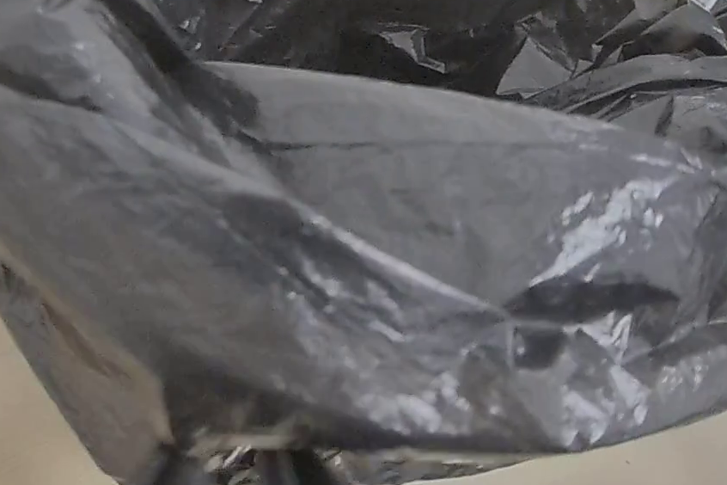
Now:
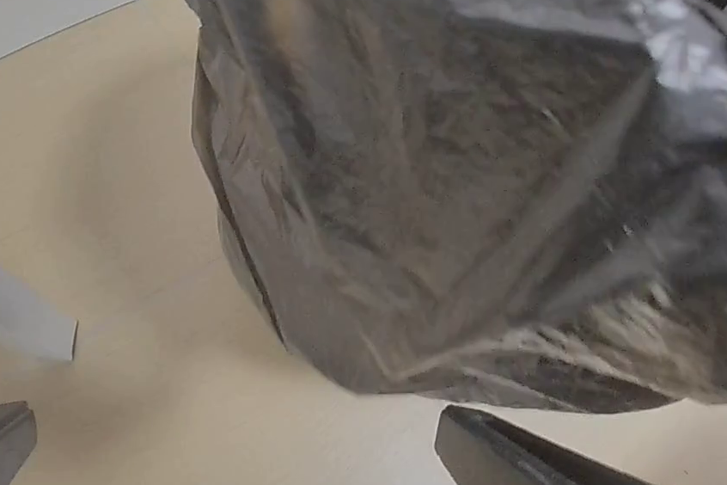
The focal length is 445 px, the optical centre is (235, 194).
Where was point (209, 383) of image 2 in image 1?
[41, 446]
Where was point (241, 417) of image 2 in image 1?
[70, 480]
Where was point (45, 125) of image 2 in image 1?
out of view
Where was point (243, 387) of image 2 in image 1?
[73, 451]
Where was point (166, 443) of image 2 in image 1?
out of view
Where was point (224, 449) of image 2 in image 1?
out of view
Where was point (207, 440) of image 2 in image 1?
out of view
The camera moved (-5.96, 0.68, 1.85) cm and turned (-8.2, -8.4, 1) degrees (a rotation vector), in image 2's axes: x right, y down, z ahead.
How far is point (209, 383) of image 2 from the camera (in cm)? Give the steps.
Match in image 1: (41, 446)
Lens distortion: too large to triangulate
Depth by eye ≈ 23.8 cm
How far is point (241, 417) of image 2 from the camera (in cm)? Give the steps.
Match in image 1: (70, 480)
Lens distortion: too large to triangulate
Depth by eye ≈ 22.9 cm
